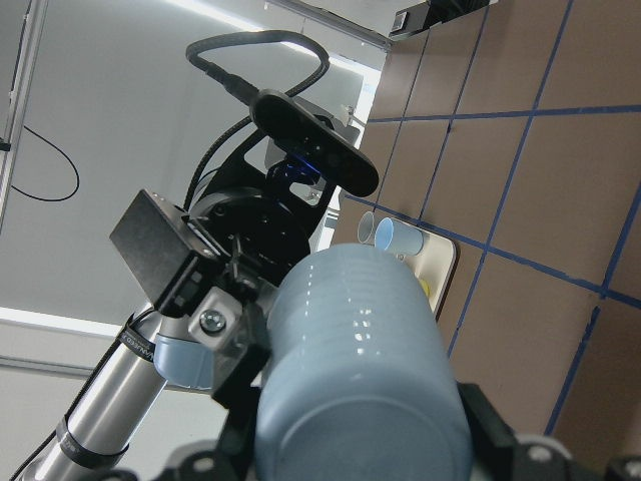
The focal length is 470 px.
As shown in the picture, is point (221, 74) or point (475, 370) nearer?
point (221, 74)

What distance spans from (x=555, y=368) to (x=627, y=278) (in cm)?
15.4

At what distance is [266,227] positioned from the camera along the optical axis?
25.3 centimetres

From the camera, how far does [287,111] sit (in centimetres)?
25.0

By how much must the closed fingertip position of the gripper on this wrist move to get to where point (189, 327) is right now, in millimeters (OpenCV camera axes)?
(-58, -28, 2)

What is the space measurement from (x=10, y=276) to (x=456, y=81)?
5.305 feet

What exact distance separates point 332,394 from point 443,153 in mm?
966

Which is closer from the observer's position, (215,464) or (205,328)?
(215,464)

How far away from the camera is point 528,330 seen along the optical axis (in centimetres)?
69.1

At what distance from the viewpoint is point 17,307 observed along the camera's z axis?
171.0 centimetres

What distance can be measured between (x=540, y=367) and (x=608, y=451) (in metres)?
0.14

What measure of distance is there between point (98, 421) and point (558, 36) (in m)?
0.86

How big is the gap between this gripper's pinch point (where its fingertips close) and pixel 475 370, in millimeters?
675

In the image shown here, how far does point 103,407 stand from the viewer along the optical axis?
1.361 ft

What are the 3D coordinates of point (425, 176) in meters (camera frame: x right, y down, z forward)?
(0.234, -0.145, 1.062)

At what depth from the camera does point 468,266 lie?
0.85m

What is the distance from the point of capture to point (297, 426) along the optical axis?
0.11 metres

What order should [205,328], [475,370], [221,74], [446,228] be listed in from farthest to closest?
[446,228] > [475,370] > [221,74] > [205,328]

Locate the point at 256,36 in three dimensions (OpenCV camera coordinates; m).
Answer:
(-0.042, -0.129, 0.295)

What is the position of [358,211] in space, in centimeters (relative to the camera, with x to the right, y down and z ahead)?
(10.4, -8.4, 136.2)

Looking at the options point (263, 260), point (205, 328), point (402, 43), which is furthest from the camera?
point (402, 43)

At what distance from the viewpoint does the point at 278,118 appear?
9.88 inches

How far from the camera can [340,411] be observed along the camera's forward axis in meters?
0.11

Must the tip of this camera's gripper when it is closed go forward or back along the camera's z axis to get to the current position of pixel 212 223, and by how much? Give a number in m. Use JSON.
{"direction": "forward", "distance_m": 0.079}

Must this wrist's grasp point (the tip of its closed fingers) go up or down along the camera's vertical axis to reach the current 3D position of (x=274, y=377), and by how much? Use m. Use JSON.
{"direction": "up", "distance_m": 0.021}

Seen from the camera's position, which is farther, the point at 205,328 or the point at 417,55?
the point at 417,55

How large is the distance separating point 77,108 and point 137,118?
18.7 centimetres
